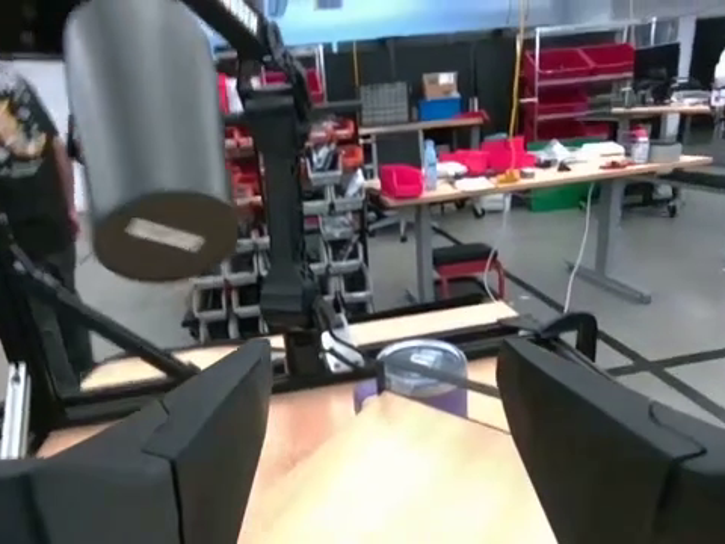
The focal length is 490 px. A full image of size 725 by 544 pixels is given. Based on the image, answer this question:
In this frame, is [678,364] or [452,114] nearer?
[678,364]

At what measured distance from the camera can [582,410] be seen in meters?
0.08

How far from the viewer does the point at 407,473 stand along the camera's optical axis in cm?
32.8

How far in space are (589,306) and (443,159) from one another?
3.860 ft

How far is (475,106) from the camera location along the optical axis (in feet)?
15.90

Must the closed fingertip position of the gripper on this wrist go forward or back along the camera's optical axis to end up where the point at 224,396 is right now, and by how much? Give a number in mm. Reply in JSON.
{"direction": "back", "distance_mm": 36}

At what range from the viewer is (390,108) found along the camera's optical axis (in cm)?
452.3

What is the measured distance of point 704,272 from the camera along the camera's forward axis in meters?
3.14

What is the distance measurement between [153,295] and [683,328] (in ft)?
10.63

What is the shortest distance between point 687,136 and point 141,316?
4157mm

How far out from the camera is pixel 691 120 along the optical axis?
3.74 metres

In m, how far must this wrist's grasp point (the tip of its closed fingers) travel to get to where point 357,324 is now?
0.77

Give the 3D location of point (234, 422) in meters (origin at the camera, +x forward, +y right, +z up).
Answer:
(0.078, -0.021, -0.024)

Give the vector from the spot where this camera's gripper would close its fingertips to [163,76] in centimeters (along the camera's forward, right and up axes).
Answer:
(9.7, -9.1, 10.4)

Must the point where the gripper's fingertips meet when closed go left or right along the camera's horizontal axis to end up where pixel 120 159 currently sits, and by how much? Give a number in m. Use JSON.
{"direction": "left", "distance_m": 0.099}

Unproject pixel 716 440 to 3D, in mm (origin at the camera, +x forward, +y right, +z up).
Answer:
(64, 45, -21)

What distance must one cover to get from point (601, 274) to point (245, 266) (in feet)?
7.21

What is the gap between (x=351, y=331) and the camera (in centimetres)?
85.0

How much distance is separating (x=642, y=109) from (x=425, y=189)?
2.40 m

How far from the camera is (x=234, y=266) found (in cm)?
227.8

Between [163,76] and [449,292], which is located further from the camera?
[449,292]

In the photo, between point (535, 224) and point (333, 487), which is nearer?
point (333, 487)

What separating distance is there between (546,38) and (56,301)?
5261mm

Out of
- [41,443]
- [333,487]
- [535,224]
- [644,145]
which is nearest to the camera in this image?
[333,487]

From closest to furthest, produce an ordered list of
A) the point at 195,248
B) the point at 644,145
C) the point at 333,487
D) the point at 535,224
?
the point at 195,248 < the point at 333,487 < the point at 644,145 < the point at 535,224

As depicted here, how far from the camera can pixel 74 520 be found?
0.04m

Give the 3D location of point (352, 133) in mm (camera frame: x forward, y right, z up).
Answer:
(2244, -49, 634)
